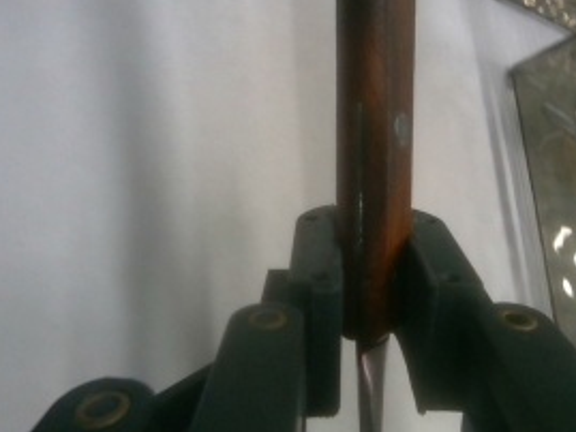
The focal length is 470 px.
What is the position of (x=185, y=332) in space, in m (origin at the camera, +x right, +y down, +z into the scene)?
(-0.026, 0.030, 0.123)

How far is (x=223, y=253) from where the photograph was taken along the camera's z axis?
0.133 metres

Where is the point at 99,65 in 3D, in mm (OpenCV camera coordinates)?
(-49, -39, 125)

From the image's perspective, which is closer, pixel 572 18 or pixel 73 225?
pixel 73 225

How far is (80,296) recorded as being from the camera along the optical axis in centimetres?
11.2

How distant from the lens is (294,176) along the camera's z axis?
15.2 cm

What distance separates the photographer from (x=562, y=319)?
206 millimetres

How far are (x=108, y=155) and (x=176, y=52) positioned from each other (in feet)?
0.125

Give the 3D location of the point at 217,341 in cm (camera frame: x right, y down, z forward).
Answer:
(-1.9, 3.4, 12.7)

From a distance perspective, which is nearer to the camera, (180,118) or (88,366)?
(88,366)

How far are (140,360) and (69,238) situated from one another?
3.4 cm

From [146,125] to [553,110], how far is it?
0.188 meters

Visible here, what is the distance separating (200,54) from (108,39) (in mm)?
26

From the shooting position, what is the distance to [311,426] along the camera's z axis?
13.3 centimetres

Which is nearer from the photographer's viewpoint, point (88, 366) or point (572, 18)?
point (88, 366)

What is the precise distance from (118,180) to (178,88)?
33 mm

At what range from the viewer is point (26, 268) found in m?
0.108

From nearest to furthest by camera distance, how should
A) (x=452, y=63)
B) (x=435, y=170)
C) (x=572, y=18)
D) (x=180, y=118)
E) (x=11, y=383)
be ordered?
(x=11, y=383), (x=180, y=118), (x=435, y=170), (x=452, y=63), (x=572, y=18)

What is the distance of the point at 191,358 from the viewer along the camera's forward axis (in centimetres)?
12.2

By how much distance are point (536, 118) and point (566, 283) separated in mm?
82

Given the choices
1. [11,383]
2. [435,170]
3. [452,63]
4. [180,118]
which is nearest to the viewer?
[11,383]

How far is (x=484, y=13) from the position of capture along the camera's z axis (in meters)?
0.238

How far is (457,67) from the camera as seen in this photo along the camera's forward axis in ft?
0.703
